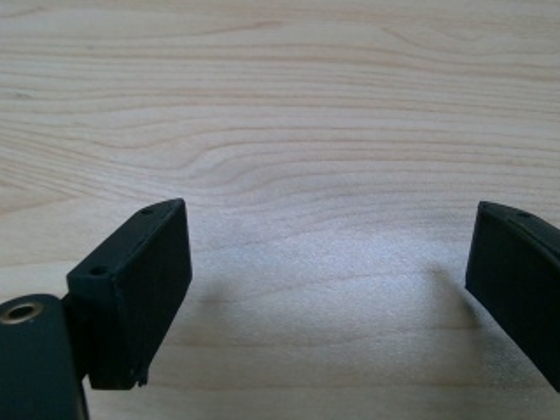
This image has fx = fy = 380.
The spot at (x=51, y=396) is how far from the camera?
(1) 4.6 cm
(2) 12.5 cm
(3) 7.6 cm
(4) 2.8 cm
1
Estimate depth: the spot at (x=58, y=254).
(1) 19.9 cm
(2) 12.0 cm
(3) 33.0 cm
2
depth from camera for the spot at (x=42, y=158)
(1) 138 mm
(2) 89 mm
1
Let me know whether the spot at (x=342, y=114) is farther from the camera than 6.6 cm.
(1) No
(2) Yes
2
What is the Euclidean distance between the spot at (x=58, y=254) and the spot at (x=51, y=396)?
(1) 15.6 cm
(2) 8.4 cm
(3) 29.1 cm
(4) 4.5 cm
2
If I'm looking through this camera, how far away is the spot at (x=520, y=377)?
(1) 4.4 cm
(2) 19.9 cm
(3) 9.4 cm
3
